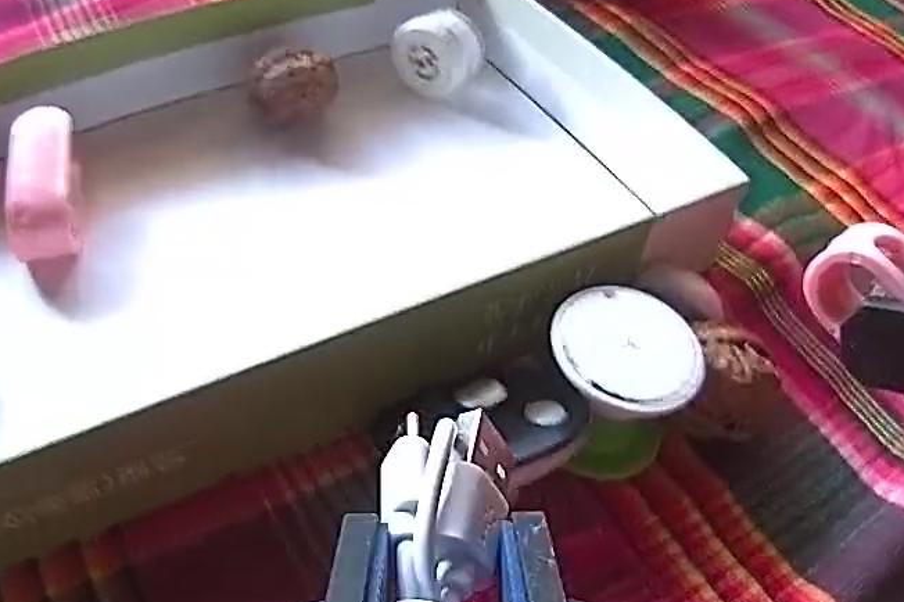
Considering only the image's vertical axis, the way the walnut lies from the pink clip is up.
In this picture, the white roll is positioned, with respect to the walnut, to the right.
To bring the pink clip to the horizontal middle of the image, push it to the right.
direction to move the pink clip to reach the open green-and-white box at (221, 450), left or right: right
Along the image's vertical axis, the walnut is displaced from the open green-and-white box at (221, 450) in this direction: up.
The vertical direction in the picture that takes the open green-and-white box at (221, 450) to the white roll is up.
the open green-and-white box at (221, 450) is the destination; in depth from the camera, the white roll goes closer
